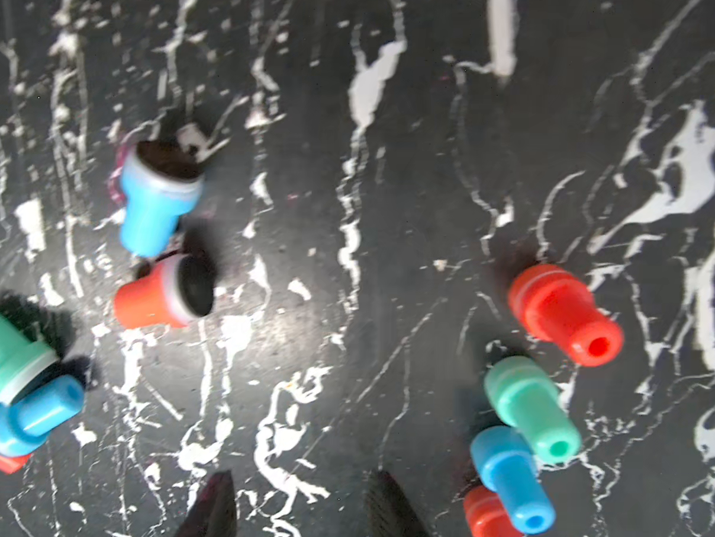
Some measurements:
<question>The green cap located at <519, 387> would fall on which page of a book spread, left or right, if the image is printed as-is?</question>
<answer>right</answer>
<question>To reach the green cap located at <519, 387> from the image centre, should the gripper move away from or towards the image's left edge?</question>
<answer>away from</answer>
